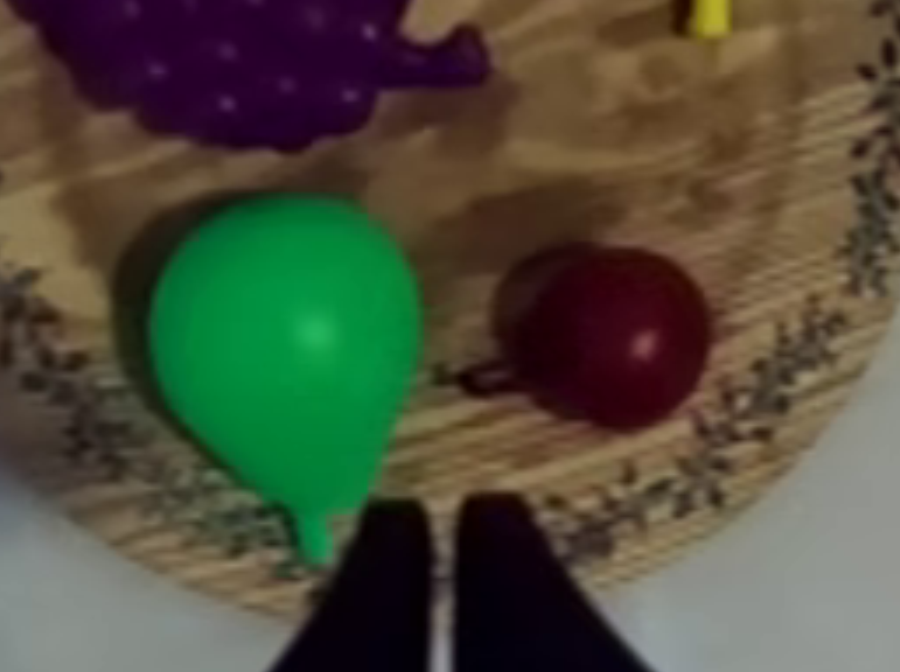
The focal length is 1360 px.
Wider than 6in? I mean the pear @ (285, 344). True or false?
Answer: False.
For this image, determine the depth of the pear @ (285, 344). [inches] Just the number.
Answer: 13.0
